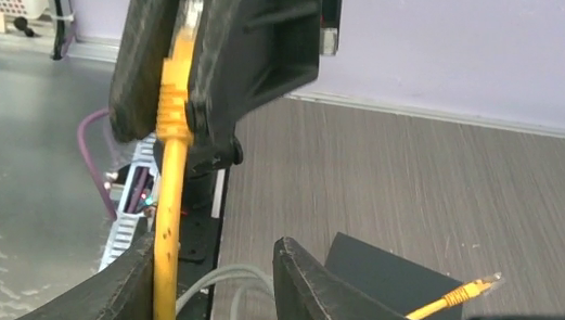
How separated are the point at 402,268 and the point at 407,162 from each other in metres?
0.206

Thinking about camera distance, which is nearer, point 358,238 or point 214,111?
point 214,111

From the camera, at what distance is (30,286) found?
1.564 feet

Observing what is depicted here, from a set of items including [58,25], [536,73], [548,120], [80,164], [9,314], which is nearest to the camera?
[9,314]

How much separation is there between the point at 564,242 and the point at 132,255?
0.702m

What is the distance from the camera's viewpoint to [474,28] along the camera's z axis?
30.42 inches

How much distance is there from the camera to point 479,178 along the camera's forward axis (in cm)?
72.9

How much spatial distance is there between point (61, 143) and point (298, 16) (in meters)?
0.558

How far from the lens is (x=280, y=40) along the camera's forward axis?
16.9cm

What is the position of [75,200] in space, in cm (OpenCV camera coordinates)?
(-26.2, 5.0, 56.5)

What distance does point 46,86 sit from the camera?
0.696m

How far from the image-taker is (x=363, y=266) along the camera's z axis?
555 millimetres

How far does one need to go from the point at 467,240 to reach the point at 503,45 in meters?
0.339

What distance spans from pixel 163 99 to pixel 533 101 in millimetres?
886

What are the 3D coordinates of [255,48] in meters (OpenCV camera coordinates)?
(-0.009, -0.033, 0.142)

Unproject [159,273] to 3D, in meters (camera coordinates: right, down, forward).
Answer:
(-0.031, 0.029, 0.116)

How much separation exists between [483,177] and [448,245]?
0.507 feet

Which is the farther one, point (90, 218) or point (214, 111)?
point (90, 218)

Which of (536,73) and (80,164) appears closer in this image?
(80,164)

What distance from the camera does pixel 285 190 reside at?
0.642 meters

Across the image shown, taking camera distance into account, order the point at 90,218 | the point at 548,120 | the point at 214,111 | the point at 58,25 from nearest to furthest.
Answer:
the point at 214,111, the point at 90,218, the point at 58,25, the point at 548,120

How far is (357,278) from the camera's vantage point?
0.543 meters

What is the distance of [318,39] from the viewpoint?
6.70 inches
